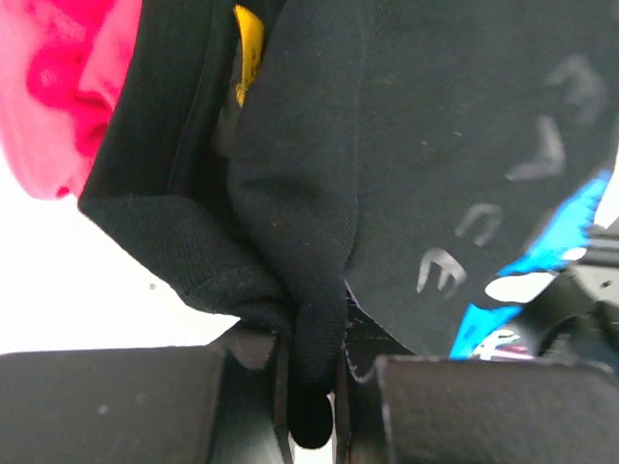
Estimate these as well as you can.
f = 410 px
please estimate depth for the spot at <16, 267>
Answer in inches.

~12.9 in.

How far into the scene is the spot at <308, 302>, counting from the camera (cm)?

~9.6 cm.

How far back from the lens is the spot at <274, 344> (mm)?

~85 mm.

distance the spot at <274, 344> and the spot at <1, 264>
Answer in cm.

~33.7 cm.

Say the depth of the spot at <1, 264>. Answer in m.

~0.326 m.

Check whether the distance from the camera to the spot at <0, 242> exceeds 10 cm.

Yes.

